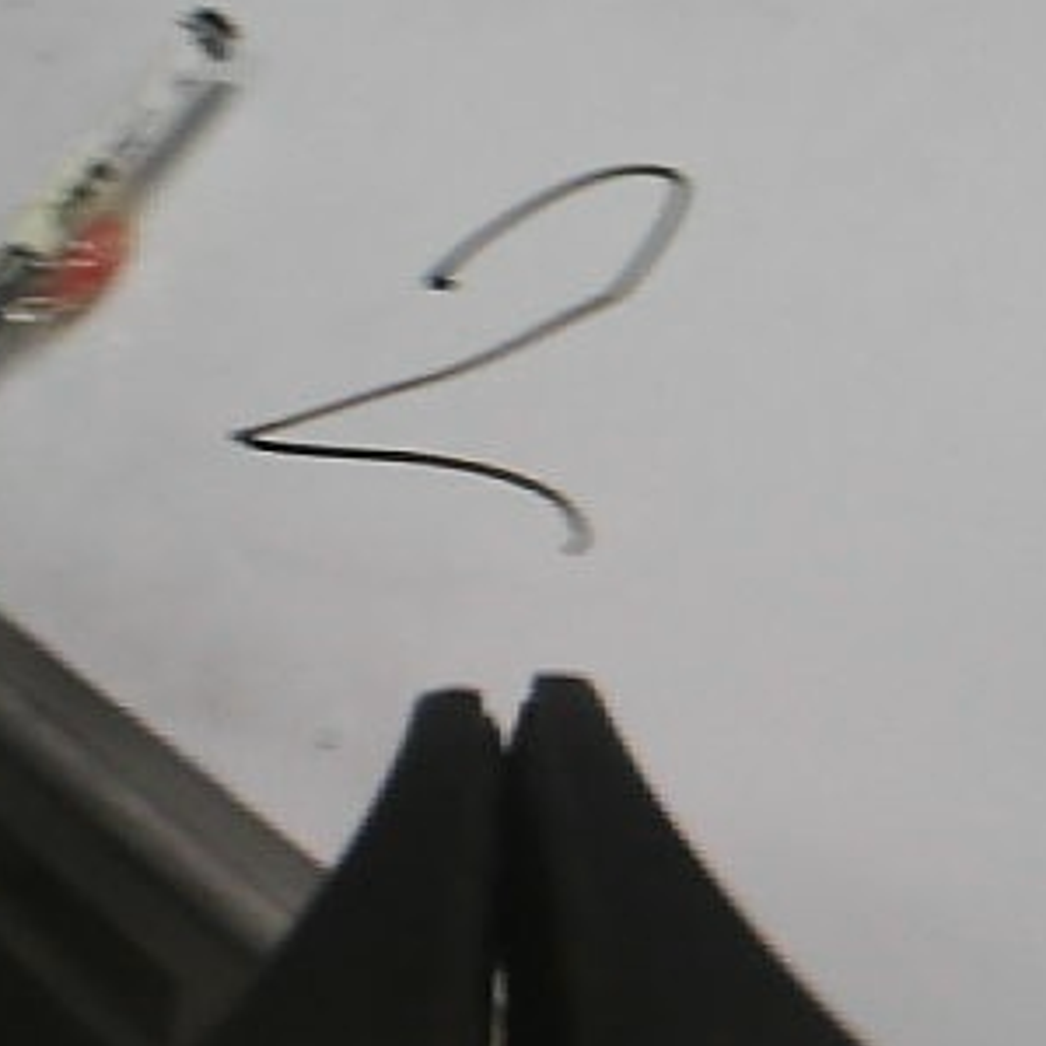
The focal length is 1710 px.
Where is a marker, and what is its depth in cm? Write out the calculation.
Location: (57, 257)
Edge pixels: (24, 207), (107, 277)
Apparent size = sqrt((107 - 24)^2 + (277 - 207)^2) = 109 px
True size: about 2.7 cm
Depth = focal length * true size / apparent size = 1710 * 2.7 / 109 = 42.4 cm
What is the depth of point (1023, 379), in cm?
33.0
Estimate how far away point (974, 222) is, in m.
0.351
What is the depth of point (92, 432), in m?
0.426
